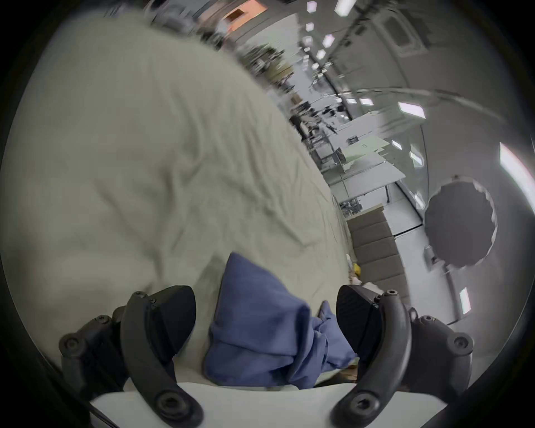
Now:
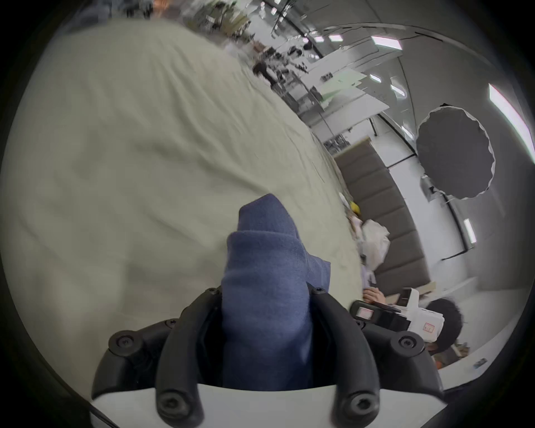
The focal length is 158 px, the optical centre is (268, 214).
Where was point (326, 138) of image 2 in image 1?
[342, 199]
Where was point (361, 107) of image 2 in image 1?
[380, 173]
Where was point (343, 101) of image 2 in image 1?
[364, 166]
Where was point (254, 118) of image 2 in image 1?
[295, 175]
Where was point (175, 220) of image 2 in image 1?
[246, 246]
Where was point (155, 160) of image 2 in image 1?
[238, 194]
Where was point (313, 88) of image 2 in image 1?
[338, 149]
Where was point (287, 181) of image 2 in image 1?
[312, 236]
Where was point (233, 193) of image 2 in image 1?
[280, 237]
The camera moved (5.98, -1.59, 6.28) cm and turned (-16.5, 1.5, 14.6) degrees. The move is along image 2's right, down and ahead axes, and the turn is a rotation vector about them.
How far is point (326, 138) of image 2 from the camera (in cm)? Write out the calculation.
Match in image 1: (342, 199)
Lens distortion: too large to triangulate
Estimated depth ≈ 261.2 cm
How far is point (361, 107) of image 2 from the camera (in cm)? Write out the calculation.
Match in image 1: (380, 173)
Lens distortion: too large to triangulate
Estimated depth ≈ 220.6 cm
